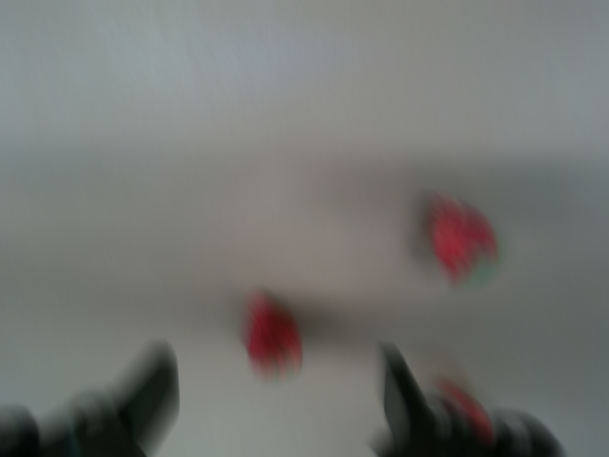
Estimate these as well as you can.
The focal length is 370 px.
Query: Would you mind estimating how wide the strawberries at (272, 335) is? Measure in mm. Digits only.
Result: 30
